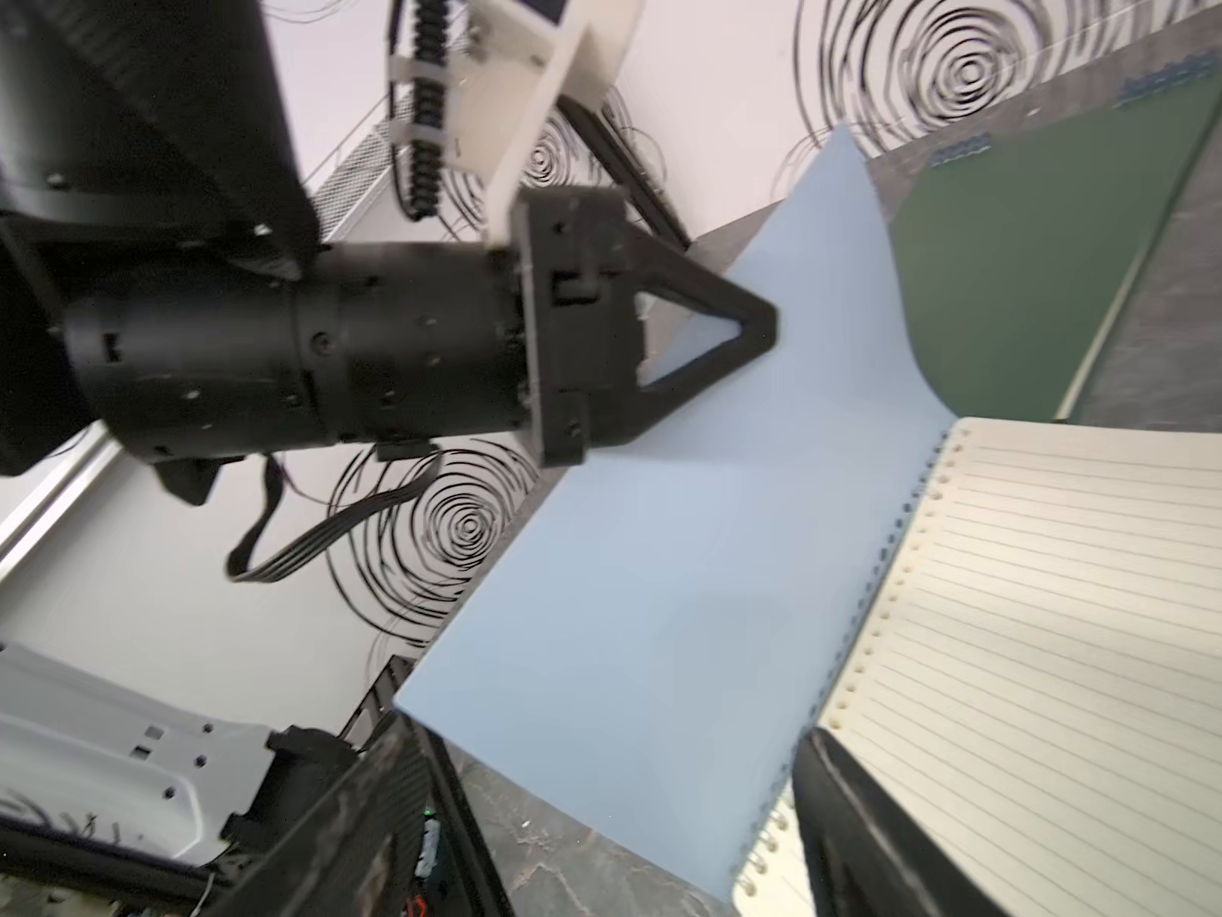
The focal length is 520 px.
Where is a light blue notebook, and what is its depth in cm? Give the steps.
Location: (630, 671)
Edge pixels: (556, 807), (895, 278)
Span in the image = √((895 - 556)² + (807 - 278)²) = 628 px
Physical span ≈ 25.0 cm
Depth = focal length · physical span / span in the image = 520 · 25.0 / 628 = 20.7 cm
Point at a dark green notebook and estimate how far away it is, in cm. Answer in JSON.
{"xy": [1025, 232], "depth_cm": 34.6}
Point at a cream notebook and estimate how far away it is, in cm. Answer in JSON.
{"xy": [1097, 697], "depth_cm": 19.3}
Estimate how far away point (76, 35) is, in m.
0.089
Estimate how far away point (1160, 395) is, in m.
0.238
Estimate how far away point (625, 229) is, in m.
0.131
